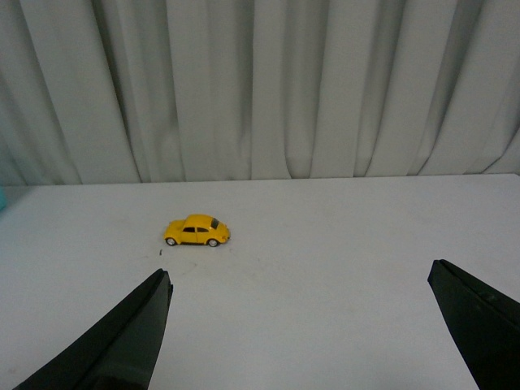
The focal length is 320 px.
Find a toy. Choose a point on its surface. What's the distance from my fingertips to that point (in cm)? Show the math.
Where the fingertips would meet: pixel (285, 271), depth ≈ 10.0 cm
Toy: pixel (201, 229), depth ≈ 47.9 cm
Forward = object depth − fingertip depth = 47.9 − 10.0 = 37.9 cm
Right of the fingertips ≈ -9.5 cm
Down from the fingertips ≈ 2.3 cm
Total distance = √(forward² + right² + down²) = √(37.9² + (-9.5)² + 2.3²) = 39.1 cm
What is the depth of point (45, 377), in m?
0.06
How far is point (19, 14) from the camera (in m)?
0.49
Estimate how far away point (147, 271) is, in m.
0.47
